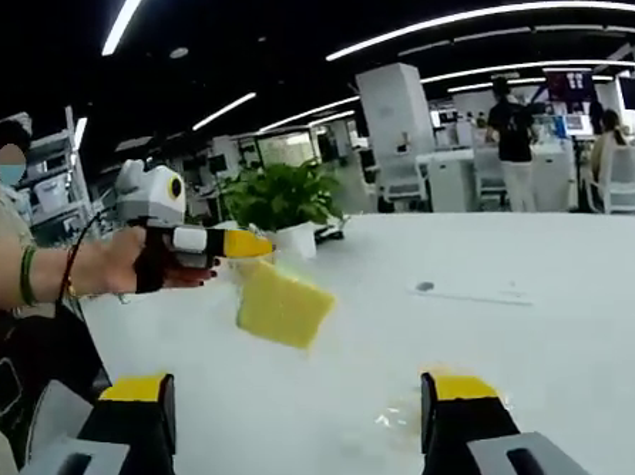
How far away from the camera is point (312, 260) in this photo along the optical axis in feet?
3.155

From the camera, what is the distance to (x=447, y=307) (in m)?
0.541

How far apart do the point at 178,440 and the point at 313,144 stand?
19.284ft

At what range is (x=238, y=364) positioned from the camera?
512mm

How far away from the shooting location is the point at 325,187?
916 mm

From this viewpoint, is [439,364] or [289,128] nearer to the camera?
[439,364]

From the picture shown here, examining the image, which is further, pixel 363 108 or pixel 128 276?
pixel 363 108

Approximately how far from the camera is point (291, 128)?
5773 mm

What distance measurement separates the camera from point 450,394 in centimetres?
8.3

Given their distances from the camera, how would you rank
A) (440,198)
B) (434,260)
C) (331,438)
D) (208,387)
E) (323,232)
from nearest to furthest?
1. (331,438)
2. (208,387)
3. (434,260)
4. (323,232)
5. (440,198)

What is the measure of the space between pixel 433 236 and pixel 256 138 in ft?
17.644

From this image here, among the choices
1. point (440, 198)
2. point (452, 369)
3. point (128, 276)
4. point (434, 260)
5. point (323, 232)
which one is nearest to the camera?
point (128, 276)

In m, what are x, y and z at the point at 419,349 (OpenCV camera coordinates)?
(0.170, 0.182, 0.452)

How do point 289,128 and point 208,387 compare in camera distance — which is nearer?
point 208,387

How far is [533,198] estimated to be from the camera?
2.414 meters

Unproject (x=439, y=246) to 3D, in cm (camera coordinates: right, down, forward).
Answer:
(35.8, 2.5, 83.3)

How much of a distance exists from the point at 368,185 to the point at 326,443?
543.6 centimetres

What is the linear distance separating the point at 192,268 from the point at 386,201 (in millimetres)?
3529

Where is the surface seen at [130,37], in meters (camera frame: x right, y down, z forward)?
(-1.864, -2.089, 2.121)

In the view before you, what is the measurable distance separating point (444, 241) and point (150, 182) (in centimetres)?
81.4

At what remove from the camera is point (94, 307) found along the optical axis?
96.5 cm

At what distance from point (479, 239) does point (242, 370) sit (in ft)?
2.413

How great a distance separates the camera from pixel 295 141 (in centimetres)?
578.6
